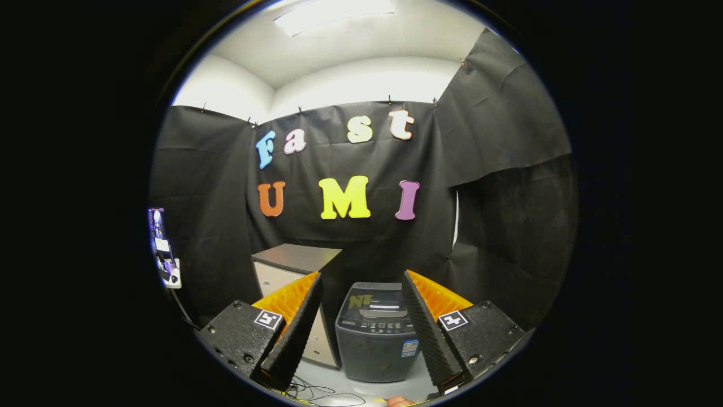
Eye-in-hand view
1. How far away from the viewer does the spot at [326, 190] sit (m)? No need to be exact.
About 1.2 m.
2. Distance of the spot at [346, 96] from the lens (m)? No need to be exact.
About 1.3 m.
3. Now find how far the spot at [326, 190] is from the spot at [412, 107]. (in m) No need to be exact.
About 0.9 m.
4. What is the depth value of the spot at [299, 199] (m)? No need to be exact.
About 1.3 m.
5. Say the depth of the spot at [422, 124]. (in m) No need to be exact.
About 1.1 m.
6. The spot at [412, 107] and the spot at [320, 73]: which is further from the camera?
The spot at [320, 73].
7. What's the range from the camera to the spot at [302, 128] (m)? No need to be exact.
About 1.3 m.
